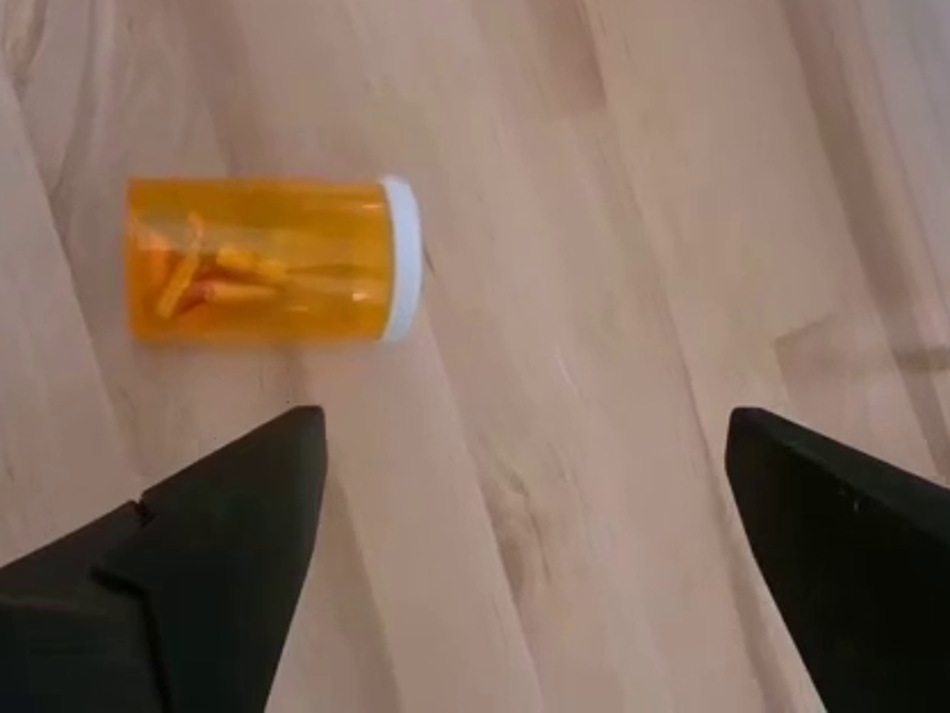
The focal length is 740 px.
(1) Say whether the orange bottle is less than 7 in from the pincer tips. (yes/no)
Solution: yes
